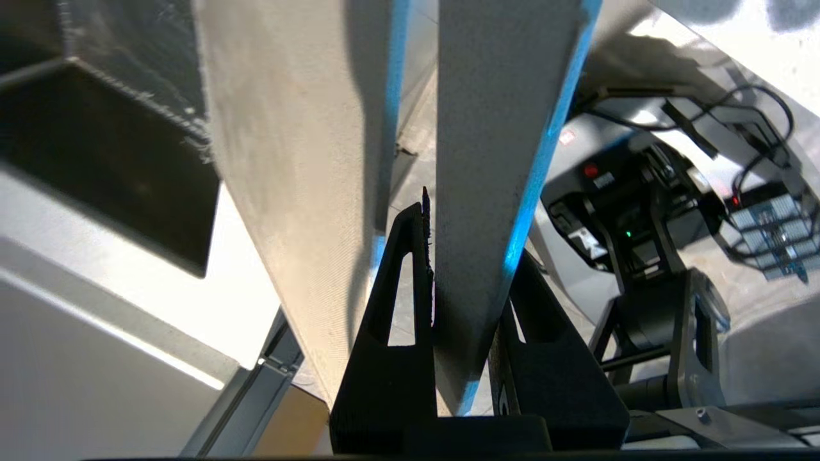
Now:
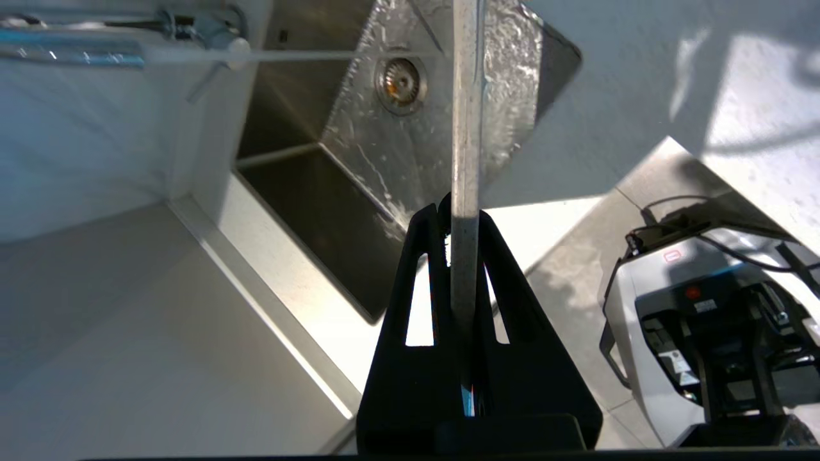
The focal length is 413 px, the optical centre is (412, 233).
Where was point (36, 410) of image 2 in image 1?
out of view
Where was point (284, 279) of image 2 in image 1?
[79, 254]
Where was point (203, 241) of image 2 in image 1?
out of view
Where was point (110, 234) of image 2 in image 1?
out of view
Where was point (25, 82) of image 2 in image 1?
out of view
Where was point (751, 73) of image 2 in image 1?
out of view
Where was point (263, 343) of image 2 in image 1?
[82, 341]
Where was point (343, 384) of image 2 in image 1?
[208, 353]
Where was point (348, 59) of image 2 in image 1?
out of view
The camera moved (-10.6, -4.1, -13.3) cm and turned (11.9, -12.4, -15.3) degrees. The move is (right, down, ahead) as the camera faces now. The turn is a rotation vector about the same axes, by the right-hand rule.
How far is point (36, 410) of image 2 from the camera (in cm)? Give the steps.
Match in image 1: out of view, so can't triangulate
Depth by eye ~ 57.7 cm
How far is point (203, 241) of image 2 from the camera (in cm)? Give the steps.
Match in image 1: out of view, so can't triangulate
Depth by eye ~ 86.1 cm
